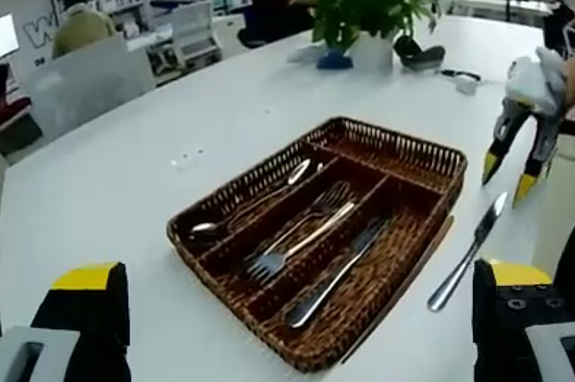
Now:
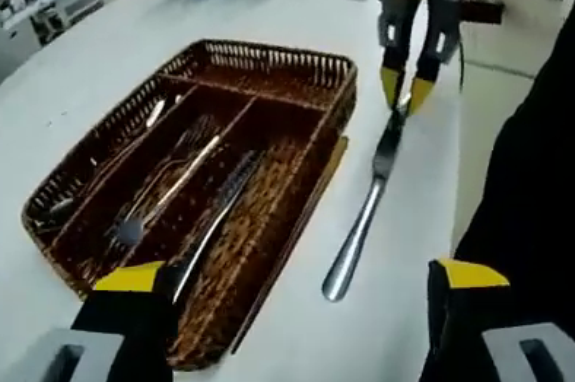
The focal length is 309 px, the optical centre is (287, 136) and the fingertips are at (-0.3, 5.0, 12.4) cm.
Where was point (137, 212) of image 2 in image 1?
[278, 247]
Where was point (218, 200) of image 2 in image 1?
[349, 250]
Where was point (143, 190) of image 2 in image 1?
[284, 231]
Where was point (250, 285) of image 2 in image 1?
[369, 314]
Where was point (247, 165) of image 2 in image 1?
[372, 227]
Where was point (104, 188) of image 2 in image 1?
[254, 225]
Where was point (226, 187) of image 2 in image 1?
[357, 241]
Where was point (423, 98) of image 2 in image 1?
[528, 190]
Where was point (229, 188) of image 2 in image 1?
[359, 242]
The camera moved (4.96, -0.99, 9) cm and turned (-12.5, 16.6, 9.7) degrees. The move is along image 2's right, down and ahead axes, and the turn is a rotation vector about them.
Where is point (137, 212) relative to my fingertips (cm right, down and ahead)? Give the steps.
In image 1: (278, 247)
Lens distortion: too large to triangulate
Estimated depth: about 27.9 cm
Right of the camera: about -15.1 cm
Down from the camera: about 7.7 cm
Offset = (right, down, depth) - fingertips = (-15.1, 7.7, 27.9) - (-0.3, 5.0, 12.4) = (-14.8, 2.7, 15.5) cm
Would closing now pinch that exact spot? no
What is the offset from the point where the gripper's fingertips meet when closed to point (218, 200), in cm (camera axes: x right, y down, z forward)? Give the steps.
In image 1: (349, 250)
Lens distortion: too large to triangulate
Estimated depth: about 28.1 cm
Right of the camera: about -6.5 cm
Down from the camera: about 6.0 cm
Offset = (right, down, depth) - fingertips = (-6.5, 6.0, 28.1) - (-0.3, 5.0, 12.4) = (-6.2, 1.0, 15.7) cm
Would closing now pinch that exact spot? no
